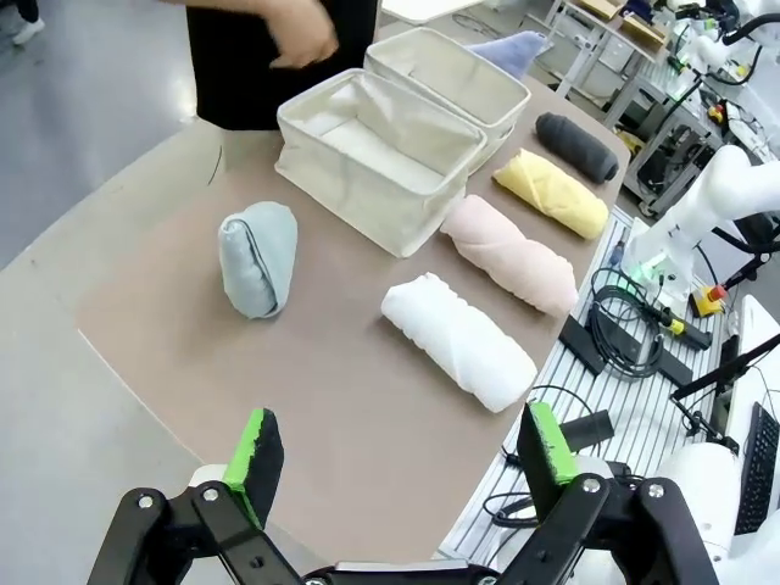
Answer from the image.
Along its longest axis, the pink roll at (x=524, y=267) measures 0.235 m.
